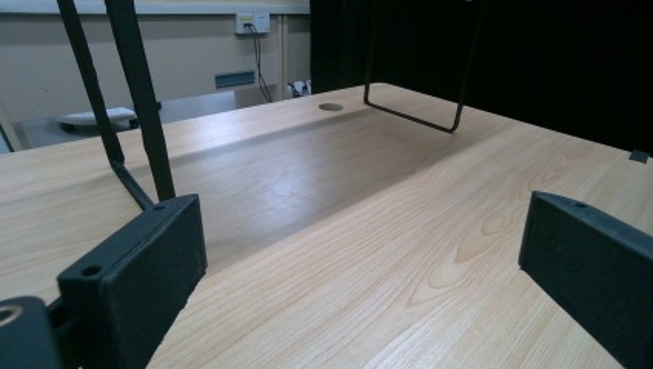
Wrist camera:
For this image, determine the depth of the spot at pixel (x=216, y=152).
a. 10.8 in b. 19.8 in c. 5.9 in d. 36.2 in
b. 19.8 in
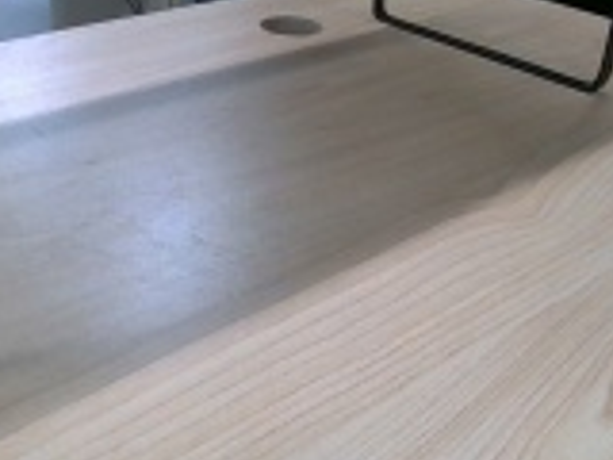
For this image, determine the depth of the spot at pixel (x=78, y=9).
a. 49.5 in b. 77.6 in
b. 77.6 in
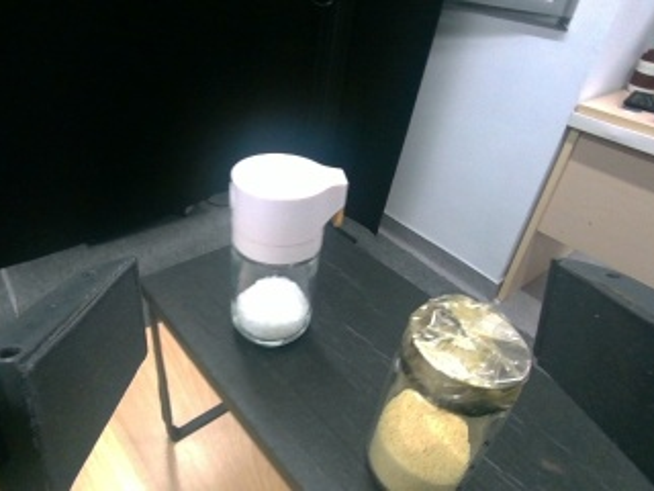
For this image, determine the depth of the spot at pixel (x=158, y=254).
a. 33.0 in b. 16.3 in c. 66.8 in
c. 66.8 in
